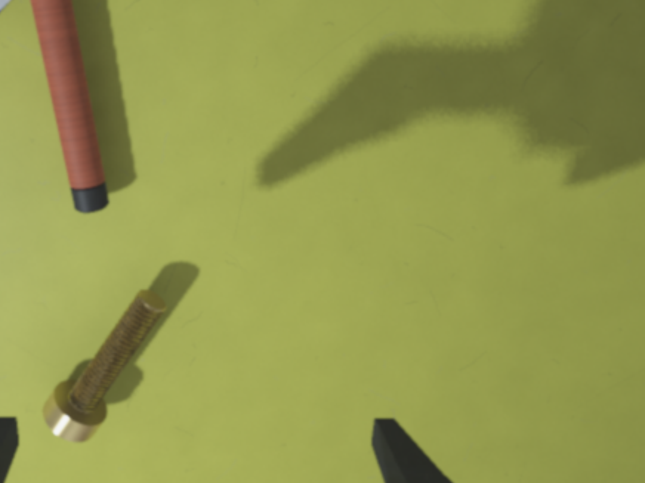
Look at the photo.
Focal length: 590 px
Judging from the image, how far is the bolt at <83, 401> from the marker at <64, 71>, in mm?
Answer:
120 mm
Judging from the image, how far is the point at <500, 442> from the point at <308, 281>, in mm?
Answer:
122 mm
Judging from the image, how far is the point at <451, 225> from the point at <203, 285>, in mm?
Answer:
95 mm
